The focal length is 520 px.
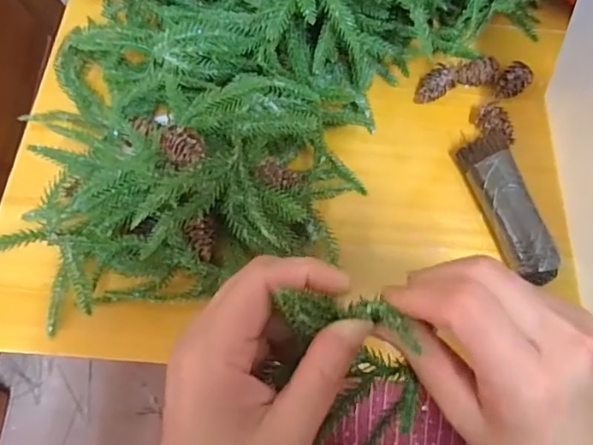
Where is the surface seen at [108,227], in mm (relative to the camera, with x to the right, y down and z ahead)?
(-115, 3, 344)

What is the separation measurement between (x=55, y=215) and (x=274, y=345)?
0.632 feet

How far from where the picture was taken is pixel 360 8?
1.185 ft

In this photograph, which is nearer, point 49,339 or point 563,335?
point 563,335

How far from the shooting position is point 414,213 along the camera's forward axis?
0.386 m

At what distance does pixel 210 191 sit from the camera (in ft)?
1.014

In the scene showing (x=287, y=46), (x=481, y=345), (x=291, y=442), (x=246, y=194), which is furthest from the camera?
(x=287, y=46)

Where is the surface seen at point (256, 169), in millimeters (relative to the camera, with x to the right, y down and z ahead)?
(-24, -34, 337)

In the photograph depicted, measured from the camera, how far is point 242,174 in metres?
0.324

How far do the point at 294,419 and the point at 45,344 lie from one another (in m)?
0.245

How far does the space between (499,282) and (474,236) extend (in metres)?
0.192

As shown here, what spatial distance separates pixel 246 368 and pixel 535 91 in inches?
13.11

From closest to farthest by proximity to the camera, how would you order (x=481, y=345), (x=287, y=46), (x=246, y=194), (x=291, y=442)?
1. (x=481, y=345)
2. (x=291, y=442)
3. (x=246, y=194)
4. (x=287, y=46)

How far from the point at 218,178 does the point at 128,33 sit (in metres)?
0.156

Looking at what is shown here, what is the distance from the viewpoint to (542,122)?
0.390 metres

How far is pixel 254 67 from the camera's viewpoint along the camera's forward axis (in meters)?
0.368

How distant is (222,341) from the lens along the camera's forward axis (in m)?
0.192

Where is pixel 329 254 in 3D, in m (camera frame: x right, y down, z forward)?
(0.024, 0.022, 0.354)

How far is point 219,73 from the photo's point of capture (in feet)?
1.198

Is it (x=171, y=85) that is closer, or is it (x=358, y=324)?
(x=358, y=324)

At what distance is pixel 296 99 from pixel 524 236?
0.592 ft

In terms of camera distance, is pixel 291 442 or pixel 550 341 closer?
pixel 550 341

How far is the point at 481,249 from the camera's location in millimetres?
361
